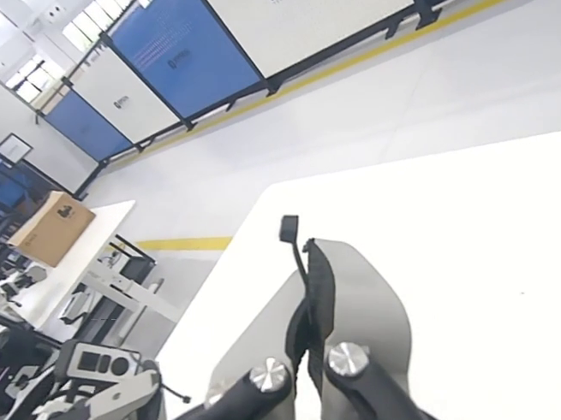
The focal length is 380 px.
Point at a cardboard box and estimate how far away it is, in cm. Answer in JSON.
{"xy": [53, 229], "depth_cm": 164.4}
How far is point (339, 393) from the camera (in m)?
0.085
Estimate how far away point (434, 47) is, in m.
2.093
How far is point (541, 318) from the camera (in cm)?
35.3
